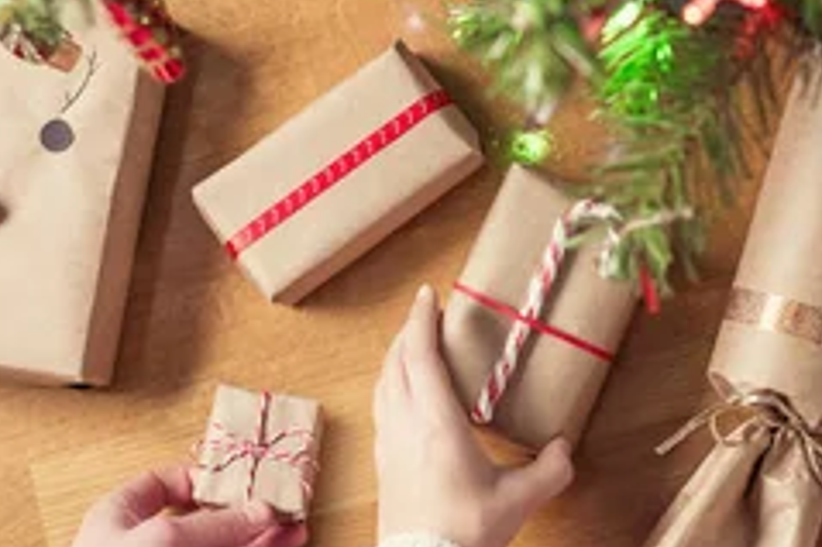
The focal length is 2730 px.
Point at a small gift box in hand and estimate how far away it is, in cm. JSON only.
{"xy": [534, 314], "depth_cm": 159.7}
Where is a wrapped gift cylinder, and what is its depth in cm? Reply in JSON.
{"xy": [799, 362], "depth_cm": 157.0}
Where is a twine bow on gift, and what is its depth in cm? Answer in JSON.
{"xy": [806, 442], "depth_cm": 159.7}
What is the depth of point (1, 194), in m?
1.619
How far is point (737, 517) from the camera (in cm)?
161.7
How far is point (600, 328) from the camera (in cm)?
161.0
